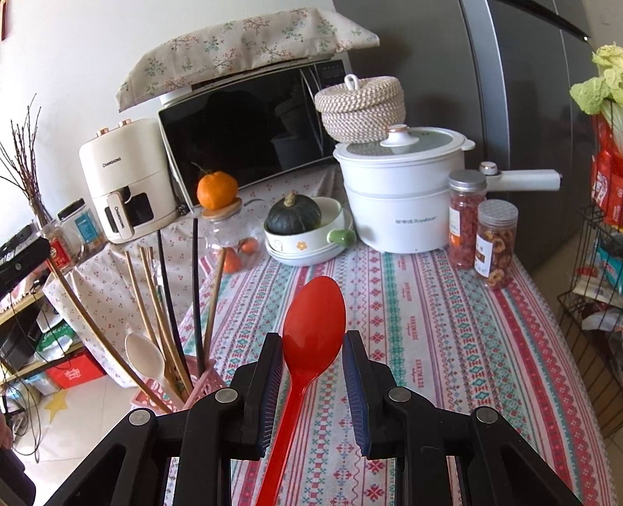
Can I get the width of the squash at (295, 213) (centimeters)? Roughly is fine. Approximately 10cm
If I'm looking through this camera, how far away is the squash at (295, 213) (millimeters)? Approximately 507mm
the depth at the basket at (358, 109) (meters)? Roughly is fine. Approximately 0.44m
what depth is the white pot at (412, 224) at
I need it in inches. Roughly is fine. Approximately 17in
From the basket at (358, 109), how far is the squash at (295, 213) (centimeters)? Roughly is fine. Approximately 22cm
